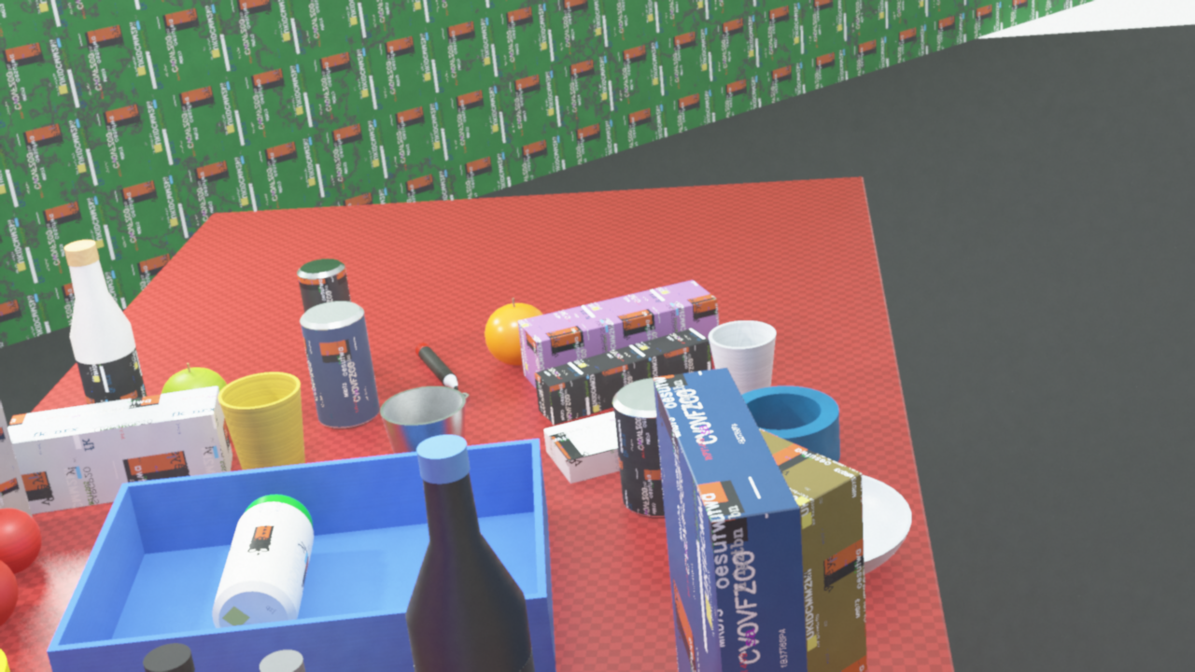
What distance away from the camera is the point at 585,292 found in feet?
6.34

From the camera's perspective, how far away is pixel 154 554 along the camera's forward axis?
1444 millimetres

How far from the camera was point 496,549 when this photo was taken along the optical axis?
1.40m

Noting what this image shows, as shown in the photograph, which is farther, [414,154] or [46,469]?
[414,154]

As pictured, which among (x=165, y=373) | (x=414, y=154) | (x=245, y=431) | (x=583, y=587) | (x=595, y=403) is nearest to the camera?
(x=583, y=587)

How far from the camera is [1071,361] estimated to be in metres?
3.21

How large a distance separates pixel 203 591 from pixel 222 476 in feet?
0.35

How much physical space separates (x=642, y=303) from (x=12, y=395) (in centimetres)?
229.8

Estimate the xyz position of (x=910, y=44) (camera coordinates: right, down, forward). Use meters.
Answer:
(1.086, -1.012, 5.438)

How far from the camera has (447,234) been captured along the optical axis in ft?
7.12

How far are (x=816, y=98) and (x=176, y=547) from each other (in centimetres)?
396.3

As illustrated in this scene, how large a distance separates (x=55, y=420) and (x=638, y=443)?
0.59 meters

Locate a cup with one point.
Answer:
(745, 353)

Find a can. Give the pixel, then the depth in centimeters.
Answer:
(340, 365), 161.6 centimeters

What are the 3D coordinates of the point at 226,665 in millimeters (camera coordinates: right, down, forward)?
(-284, 253, 1200)

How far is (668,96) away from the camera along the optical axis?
4.85 metres

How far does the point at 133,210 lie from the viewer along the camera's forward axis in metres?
3.92

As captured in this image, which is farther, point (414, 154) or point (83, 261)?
point (414, 154)

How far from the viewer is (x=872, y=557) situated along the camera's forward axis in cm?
126.2
